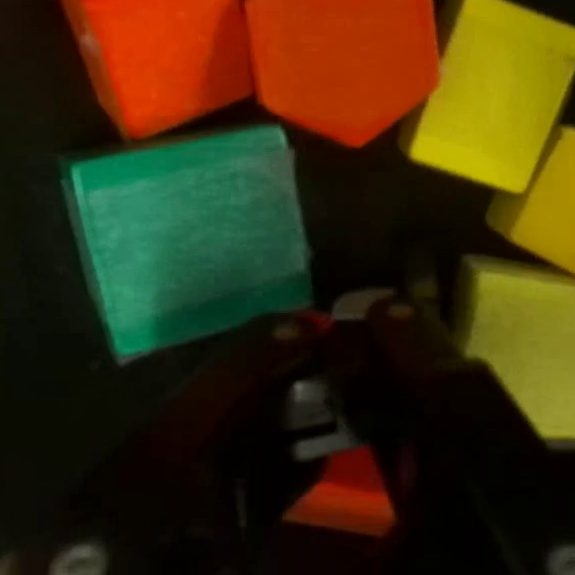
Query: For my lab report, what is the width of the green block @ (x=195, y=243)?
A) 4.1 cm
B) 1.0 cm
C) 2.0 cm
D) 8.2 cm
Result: A) 4.1 cm
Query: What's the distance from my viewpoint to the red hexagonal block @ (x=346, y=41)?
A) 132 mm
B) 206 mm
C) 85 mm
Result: A) 132 mm
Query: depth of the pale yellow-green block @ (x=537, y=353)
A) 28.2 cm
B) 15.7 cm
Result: B) 15.7 cm
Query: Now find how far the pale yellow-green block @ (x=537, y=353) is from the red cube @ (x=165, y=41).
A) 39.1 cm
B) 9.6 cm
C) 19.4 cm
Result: B) 9.6 cm
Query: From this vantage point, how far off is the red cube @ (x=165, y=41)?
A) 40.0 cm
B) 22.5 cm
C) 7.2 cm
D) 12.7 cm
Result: D) 12.7 cm
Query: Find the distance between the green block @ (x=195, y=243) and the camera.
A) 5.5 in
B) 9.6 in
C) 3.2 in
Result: A) 5.5 in
